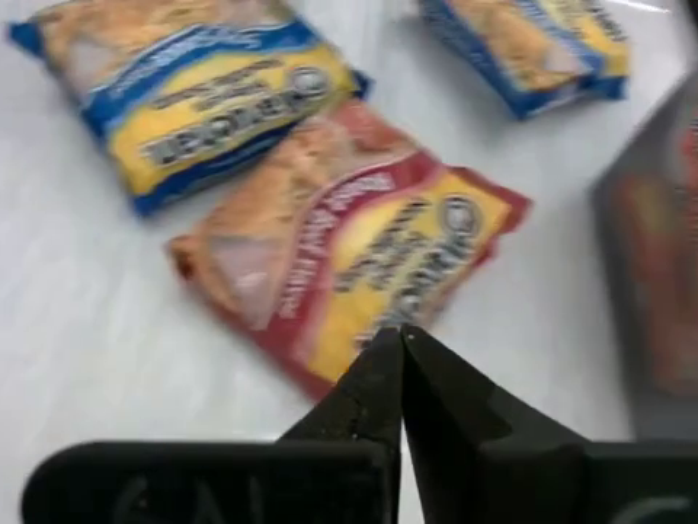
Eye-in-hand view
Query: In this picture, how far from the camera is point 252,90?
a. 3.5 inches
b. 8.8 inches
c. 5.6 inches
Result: b
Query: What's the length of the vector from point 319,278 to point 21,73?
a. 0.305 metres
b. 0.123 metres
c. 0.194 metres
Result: c
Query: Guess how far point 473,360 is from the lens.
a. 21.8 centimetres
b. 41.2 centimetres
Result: a
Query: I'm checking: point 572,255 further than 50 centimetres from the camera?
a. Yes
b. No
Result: b
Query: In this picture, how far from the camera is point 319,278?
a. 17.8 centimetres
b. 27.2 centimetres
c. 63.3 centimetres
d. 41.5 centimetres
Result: a
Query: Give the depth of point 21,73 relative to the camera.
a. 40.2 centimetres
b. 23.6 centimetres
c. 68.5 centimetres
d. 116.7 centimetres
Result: b
